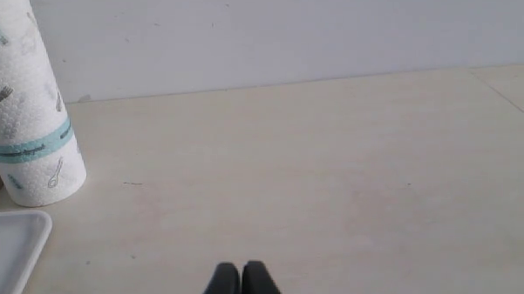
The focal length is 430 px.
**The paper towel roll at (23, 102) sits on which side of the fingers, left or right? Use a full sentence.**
Relative to the gripper, the paper towel roll at (23, 102) is on the left.

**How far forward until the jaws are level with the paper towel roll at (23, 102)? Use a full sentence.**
For the fingertips to be even with the paper towel roll at (23, 102), the arm must advance 294 mm.

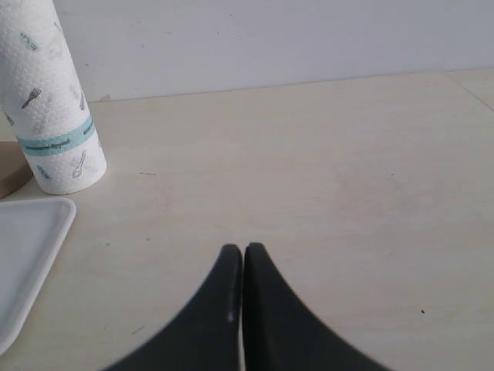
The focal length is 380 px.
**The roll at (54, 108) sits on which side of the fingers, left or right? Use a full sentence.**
Relative to the gripper, the roll at (54, 108) is on the left.

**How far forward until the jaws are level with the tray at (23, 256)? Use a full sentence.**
For the fingertips to be even with the tray at (23, 256), the arm must advance 224 mm.

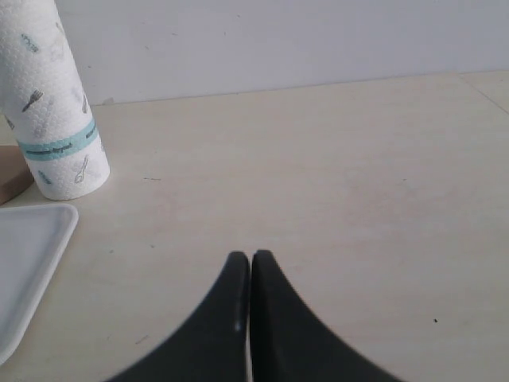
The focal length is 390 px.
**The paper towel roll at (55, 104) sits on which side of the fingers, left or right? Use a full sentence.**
Relative to the gripper, the paper towel roll at (55, 104) is on the left.

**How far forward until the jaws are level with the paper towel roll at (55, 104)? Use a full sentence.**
For the fingertips to be even with the paper towel roll at (55, 104), the arm must advance 296 mm.

